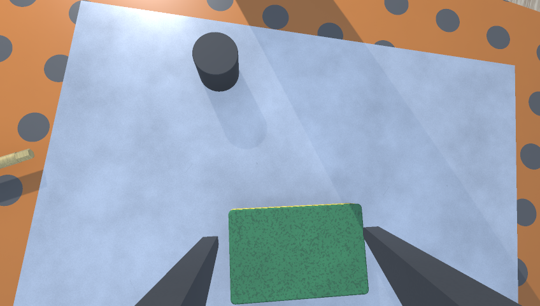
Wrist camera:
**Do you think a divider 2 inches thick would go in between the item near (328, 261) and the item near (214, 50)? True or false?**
True

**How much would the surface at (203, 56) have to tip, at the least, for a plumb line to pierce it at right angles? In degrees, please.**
0 deg

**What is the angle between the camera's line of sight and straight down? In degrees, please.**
9 deg

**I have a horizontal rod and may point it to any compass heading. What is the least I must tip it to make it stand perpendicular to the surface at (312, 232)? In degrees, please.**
90 deg

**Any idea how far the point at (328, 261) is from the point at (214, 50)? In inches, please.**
8 inches

